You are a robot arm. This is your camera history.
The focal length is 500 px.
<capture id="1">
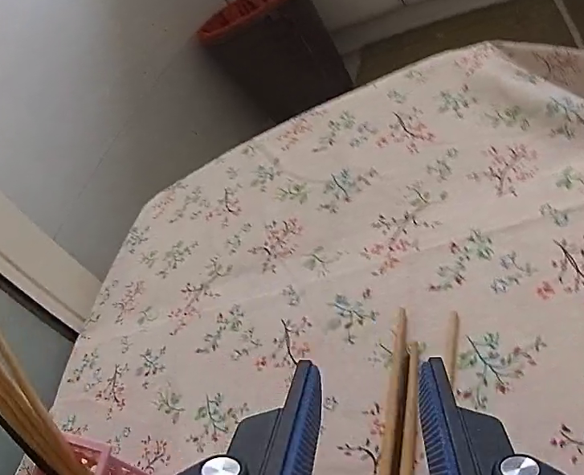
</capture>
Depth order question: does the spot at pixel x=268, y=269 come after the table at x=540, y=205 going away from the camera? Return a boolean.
True
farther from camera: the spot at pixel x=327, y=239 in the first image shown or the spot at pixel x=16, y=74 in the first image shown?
The spot at pixel x=16, y=74 in the first image shown.
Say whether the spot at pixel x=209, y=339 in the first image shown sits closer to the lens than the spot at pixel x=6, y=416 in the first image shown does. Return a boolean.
False
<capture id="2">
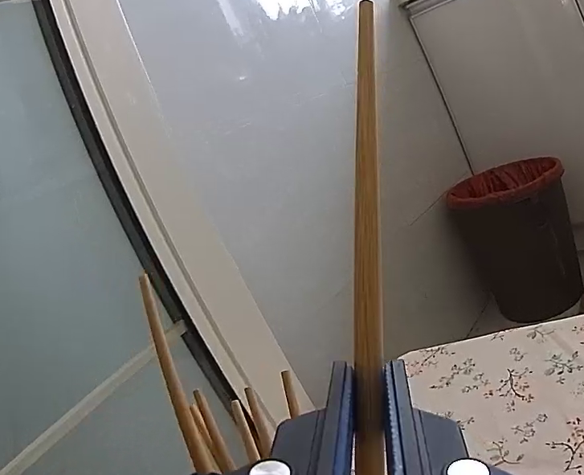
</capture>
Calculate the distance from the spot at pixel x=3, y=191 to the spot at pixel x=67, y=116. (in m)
About 0.094 meters.
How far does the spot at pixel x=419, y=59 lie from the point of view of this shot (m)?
About 1.116 meters.
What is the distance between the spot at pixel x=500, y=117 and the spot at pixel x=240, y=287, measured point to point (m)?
About 0.857 meters.
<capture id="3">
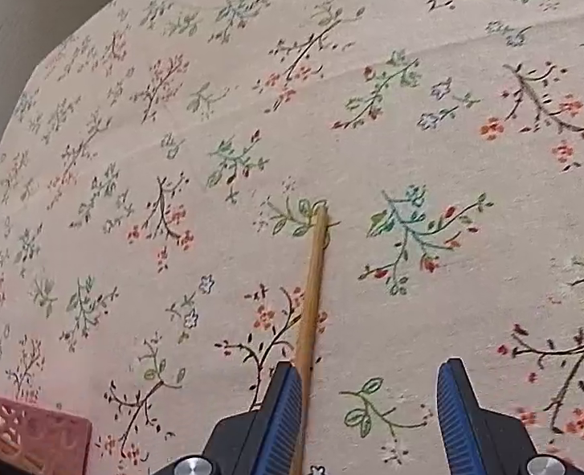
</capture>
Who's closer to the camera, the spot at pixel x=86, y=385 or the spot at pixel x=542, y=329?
The spot at pixel x=542, y=329.
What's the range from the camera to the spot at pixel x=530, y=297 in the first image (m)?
About 0.266 meters.
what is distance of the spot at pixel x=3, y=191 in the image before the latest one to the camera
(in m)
About 0.363 meters.
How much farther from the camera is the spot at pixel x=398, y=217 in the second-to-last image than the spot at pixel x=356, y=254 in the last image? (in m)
0.725 meters.
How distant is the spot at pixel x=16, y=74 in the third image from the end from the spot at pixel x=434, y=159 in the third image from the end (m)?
About 0.639 meters.
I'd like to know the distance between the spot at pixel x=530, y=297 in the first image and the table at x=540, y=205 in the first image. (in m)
About 0.073 meters.
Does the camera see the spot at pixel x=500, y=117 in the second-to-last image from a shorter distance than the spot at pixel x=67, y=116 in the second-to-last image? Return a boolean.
False
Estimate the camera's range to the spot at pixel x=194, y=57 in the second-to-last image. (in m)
About 0.649 meters.
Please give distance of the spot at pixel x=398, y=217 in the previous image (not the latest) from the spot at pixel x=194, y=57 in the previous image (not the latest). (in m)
About 0.490 meters.
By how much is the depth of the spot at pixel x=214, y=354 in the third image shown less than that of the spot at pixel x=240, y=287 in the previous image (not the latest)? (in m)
0.286 meters.
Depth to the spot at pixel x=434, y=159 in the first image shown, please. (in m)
About 0.388 meters.
